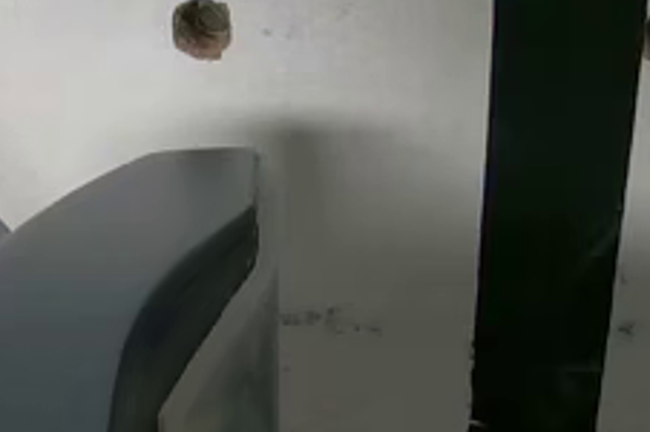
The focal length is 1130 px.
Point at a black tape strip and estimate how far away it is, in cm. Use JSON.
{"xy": [568, 12], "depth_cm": 14.9}
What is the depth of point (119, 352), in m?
0.09
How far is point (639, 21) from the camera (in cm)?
14.8
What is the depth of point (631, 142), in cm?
15.6
